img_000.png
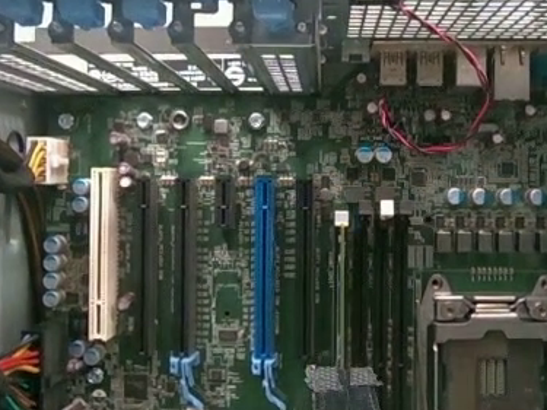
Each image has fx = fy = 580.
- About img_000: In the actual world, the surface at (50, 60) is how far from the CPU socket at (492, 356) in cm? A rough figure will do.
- Roughly 25 cm.
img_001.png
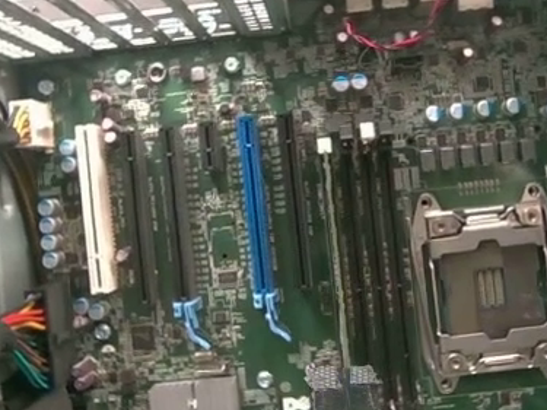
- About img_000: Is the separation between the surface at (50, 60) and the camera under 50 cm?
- Yes.
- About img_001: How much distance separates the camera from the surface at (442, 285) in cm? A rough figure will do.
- It's about 30 cm away.
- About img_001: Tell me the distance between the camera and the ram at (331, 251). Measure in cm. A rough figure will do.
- About 30 cm.
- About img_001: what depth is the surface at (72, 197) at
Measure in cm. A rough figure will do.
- I'd estimate 31 cm.
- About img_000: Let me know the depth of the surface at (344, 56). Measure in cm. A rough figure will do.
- Approximately 27 cm.
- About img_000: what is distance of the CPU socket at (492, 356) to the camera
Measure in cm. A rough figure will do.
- It's roughly 29 cm from the lens.
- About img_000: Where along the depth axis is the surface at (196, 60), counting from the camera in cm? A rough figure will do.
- That's 22 cm.
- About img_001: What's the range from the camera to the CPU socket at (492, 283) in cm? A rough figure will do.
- Somewhere near 29 cm.
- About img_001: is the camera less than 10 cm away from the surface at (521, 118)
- No.
